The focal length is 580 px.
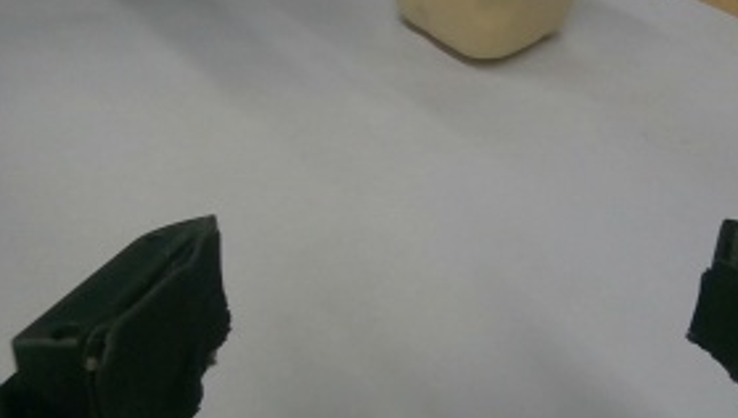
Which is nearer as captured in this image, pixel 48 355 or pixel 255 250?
pixel 48 355

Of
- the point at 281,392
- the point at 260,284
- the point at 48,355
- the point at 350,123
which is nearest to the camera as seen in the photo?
the point at 48,355

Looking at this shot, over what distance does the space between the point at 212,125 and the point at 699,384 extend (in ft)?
0.745

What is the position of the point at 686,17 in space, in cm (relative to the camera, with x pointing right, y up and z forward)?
(20.6, 12.5, 36.1)

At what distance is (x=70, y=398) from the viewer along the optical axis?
0.208 feet

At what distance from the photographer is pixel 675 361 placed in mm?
192

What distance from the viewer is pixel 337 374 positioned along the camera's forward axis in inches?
7.43

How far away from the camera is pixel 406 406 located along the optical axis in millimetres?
181

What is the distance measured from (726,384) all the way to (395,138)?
0.544 feet

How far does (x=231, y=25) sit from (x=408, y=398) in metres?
0.245

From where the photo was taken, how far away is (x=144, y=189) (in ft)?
0.805

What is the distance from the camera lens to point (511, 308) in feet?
0.679

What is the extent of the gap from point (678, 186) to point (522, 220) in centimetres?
7.9

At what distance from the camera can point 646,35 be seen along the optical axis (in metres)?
0.344

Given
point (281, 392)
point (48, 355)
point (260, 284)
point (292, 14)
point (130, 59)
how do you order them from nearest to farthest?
1. point (48, 355)
2. point (281, 392)
3. point (260, 284)
4. point (130, 59)
5. point (292, 14)

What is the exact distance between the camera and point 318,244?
8.90 inches

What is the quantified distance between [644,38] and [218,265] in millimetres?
335

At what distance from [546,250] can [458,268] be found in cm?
3.7

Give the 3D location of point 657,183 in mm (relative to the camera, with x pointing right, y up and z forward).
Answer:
(131, 11, 254)

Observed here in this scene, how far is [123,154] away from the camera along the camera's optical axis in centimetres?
26.0

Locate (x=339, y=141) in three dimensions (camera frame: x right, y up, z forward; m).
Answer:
(-0.013, 0.031, 0.269)

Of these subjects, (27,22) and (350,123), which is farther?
(27,22)

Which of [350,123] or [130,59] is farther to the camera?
[130,59]
